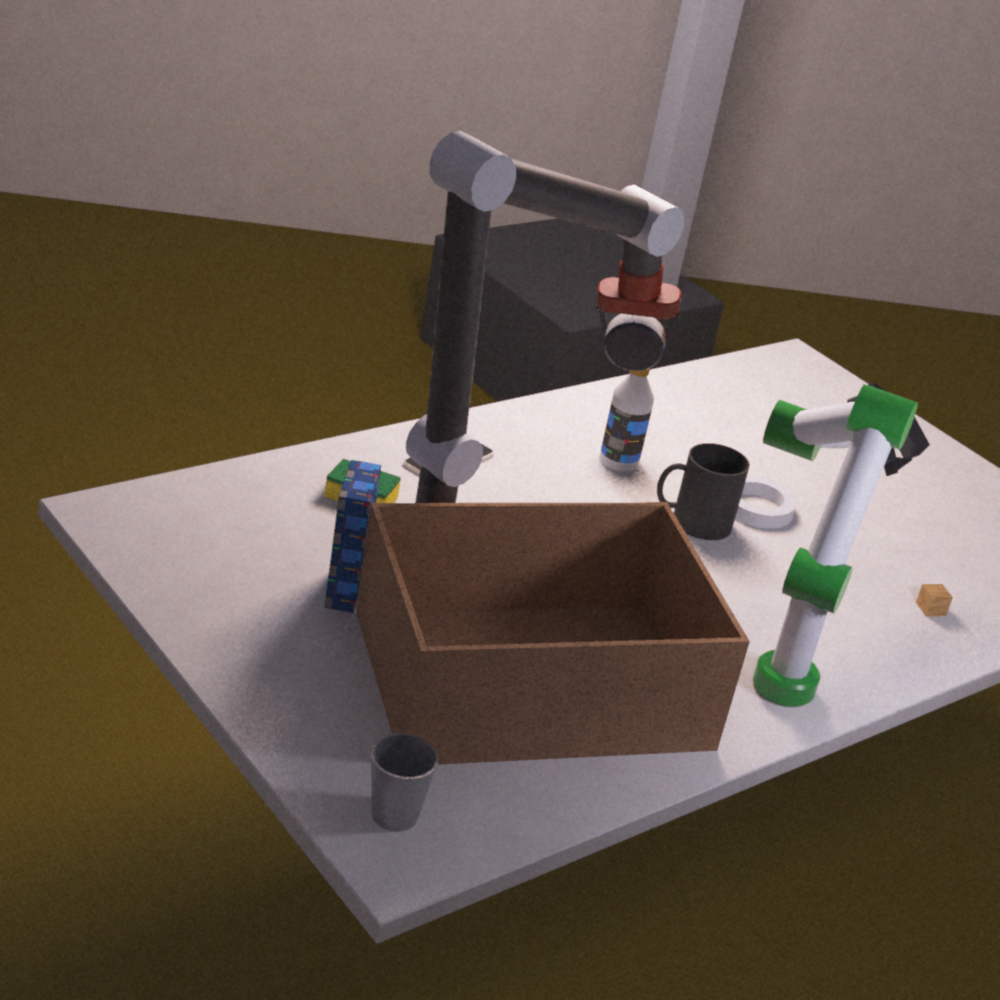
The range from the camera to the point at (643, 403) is 8 feet.
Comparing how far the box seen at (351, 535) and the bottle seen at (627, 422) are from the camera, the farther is the bottle.
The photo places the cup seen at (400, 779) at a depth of 6 feet.
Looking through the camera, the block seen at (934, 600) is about 8 feet away.
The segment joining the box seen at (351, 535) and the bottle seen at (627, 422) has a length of 2 feet.
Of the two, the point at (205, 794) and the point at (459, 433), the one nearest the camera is the point at (459, 433).
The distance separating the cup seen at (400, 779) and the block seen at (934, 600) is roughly 3 feet.
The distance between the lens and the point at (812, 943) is 9 feet.
